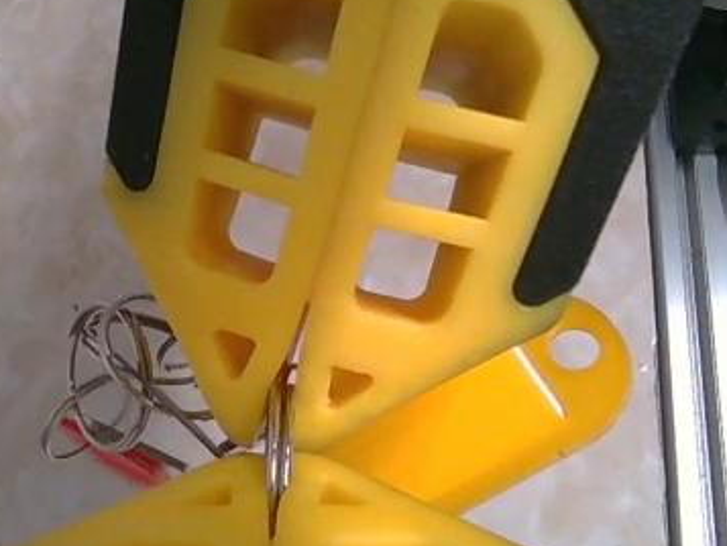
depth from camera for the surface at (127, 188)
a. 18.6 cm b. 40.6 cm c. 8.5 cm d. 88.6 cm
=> c
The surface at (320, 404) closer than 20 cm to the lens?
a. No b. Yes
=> b
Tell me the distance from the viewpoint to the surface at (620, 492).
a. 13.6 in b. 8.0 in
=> a
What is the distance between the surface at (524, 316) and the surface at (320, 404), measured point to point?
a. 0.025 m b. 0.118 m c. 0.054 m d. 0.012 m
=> a
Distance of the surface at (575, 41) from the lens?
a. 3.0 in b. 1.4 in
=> a
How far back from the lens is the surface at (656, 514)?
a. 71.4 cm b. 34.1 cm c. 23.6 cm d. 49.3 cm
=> b
